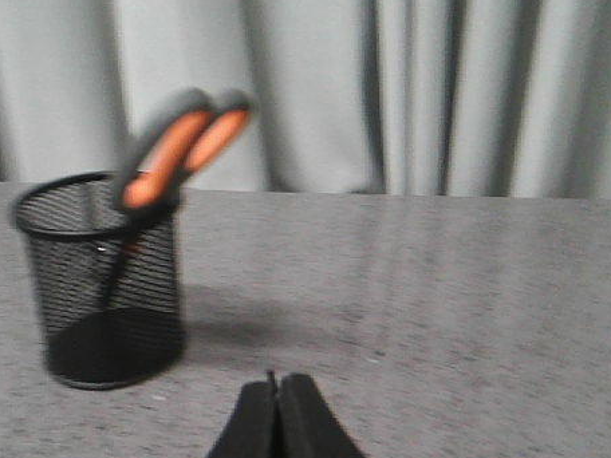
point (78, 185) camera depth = 0.378 metres
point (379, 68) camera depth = 0.613 metres
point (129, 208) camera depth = 0.299 metres
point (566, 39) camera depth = 0.554 metres
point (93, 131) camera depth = 0.638 metres
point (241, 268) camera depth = 0.475 metres
